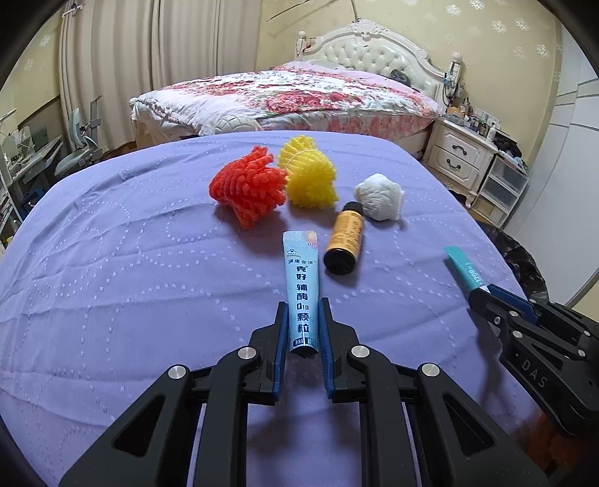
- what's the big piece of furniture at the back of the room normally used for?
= It's a bed, used for sleeping and resting.
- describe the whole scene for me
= A black gripper is in front of a surface covered with a purple cloth, with a few small items on it, including bumpy red and yellow objects, a small bottle with a dark cap and a crumpled white wad. Another gripper marked DAS is on the right, near a teal packet. Behind is a bedroom with a floral-covered bed, curtains and a desk area.
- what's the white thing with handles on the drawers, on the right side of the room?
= a nightstand
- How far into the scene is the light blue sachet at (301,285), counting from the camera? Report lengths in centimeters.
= 12.6
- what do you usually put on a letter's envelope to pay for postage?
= a stamp
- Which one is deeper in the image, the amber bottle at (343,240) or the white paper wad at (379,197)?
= white paper wad
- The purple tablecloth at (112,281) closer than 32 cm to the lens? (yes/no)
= Yes
